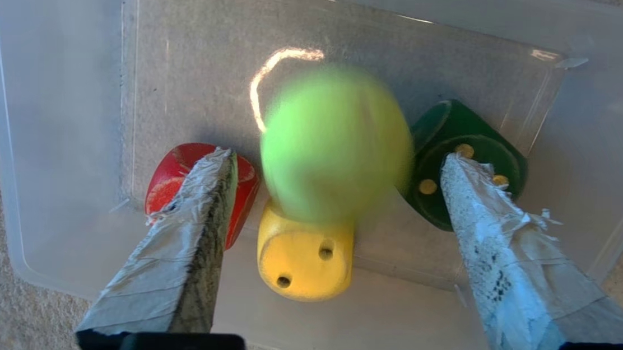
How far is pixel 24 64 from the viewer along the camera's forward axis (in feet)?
0.536

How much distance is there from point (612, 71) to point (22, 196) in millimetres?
284

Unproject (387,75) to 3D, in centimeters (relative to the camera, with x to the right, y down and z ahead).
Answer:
(4.2, -5.5, 20.3)

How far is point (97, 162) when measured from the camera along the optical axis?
0.228 metres

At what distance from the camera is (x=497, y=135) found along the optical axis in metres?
0.157

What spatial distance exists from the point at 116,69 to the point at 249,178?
10.9 cm

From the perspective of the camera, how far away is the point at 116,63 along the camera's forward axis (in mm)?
221

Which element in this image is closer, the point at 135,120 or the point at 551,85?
the point at 551,85

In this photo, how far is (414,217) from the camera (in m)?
0.225

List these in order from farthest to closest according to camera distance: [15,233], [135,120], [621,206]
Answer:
[135,120] > [15,233] > [621,206]

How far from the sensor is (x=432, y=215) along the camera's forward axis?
169 millimetres

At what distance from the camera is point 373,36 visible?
0.197 m

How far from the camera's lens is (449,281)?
0.778 ft

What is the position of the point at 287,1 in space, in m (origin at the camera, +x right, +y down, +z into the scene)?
(-0.013, -0.094, 0.196)

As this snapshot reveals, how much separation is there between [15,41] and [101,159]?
0.090 m

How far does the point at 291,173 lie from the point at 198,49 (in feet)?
0.362

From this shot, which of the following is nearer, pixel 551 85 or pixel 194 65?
pixel 551 85

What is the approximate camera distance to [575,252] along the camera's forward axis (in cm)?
15.9

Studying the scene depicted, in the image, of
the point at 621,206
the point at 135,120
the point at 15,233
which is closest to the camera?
the point at 621,206

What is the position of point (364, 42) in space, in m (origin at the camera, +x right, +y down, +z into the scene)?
(0.029, -0.073, 0.199)

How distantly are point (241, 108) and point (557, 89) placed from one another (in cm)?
17.5

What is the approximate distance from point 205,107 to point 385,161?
0.408 ft

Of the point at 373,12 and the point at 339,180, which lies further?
the point at 373,12
